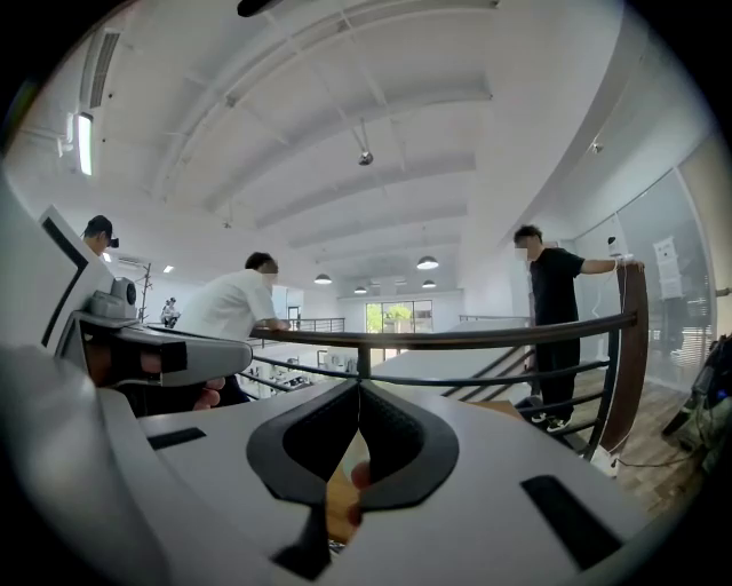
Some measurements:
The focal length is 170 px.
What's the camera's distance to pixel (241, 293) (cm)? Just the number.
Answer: 88.6
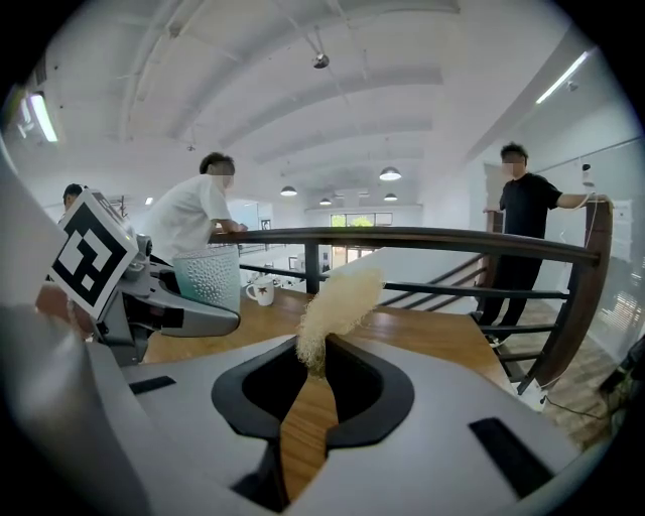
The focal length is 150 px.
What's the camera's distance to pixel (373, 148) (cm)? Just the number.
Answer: 351.4
